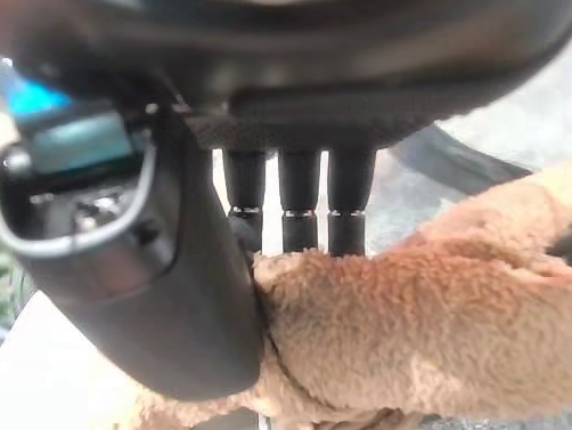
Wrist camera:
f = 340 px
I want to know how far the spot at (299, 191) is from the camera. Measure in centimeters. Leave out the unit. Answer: 13.9
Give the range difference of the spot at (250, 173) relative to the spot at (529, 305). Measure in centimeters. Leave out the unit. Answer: 6.6
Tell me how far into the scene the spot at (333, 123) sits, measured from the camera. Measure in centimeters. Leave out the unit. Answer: 7.3
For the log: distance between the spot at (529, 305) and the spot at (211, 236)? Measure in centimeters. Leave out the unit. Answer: 6.7
